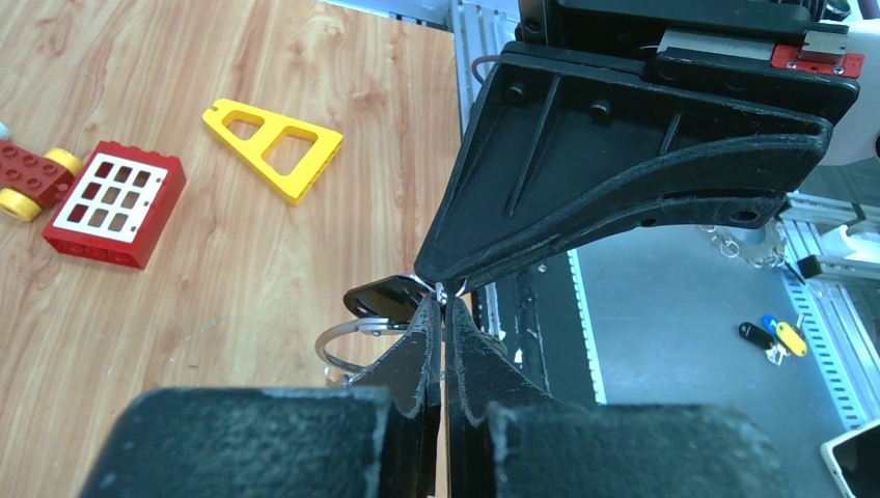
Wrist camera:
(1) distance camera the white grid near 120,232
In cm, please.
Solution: 34.9 cm
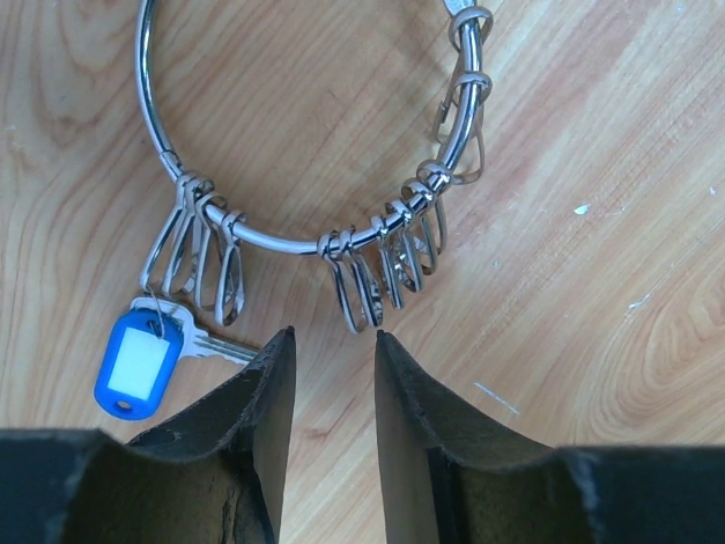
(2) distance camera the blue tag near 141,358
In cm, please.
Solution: 16.1 cm
